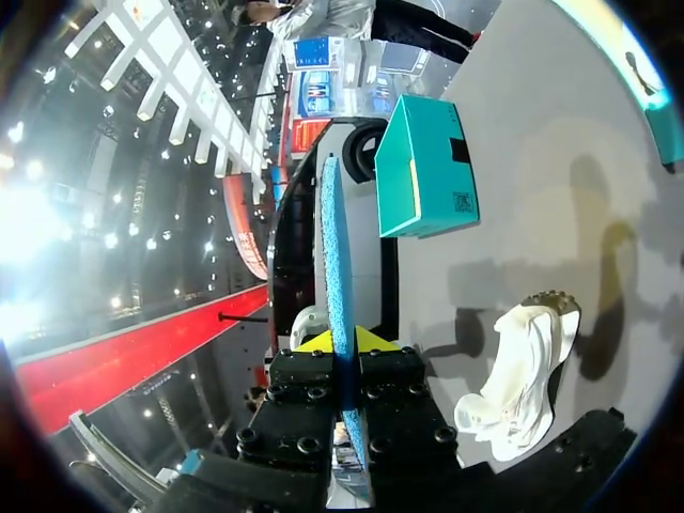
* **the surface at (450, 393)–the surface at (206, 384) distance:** 277.8 in
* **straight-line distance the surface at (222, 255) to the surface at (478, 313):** 270.5 in
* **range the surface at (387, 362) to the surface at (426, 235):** 26.4 in
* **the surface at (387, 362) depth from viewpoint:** 3.1 in
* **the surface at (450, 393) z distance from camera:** 18.8 in
